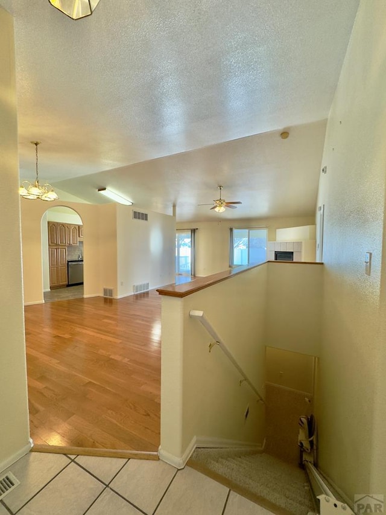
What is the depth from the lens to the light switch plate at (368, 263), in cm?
117.2
